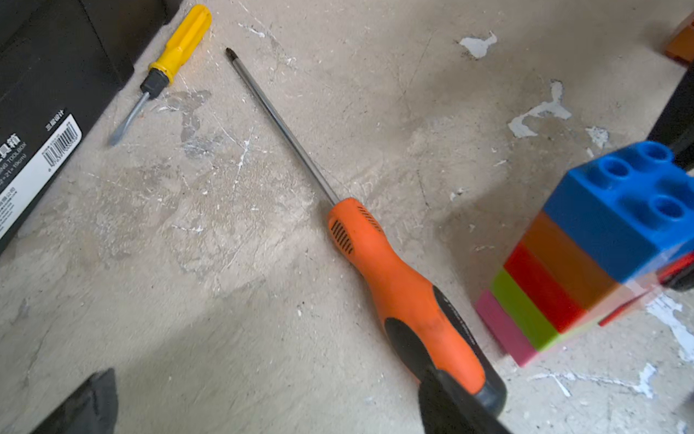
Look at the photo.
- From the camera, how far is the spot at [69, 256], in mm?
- 185 millimeters
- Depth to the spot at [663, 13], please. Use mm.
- 338 millimeters
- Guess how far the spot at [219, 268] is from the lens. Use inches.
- 8 inches
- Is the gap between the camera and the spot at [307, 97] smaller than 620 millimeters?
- Yes
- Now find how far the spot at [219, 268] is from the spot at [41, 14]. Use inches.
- 6 inches
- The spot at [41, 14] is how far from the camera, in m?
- 0.15 meters
